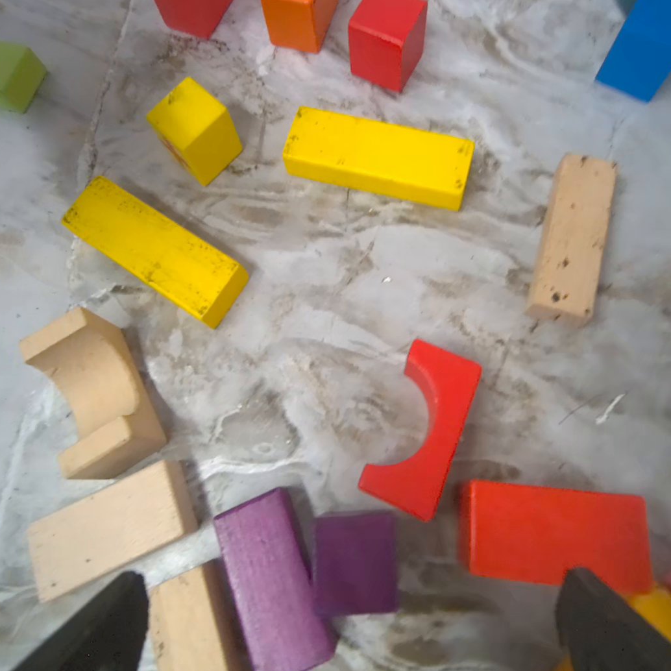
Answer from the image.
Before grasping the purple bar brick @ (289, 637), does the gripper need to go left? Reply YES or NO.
YES
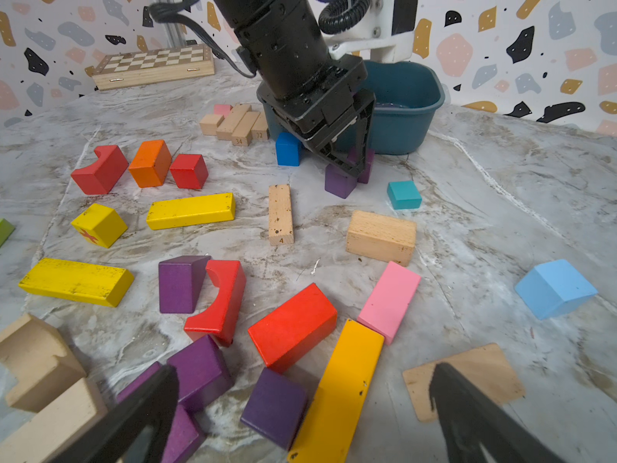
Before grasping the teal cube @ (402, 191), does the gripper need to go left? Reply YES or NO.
NO
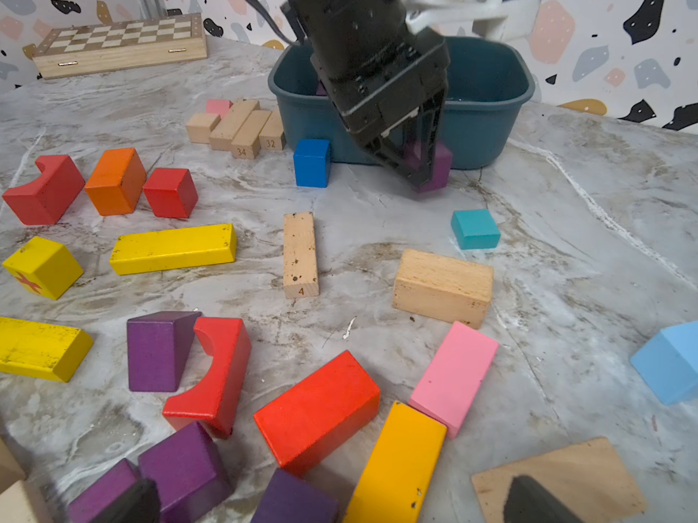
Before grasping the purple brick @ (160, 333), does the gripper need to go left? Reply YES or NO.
YES
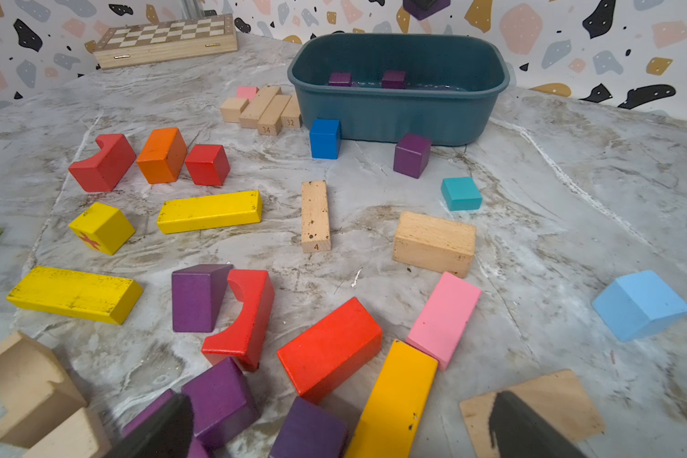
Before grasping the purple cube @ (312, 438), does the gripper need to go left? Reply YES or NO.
YES
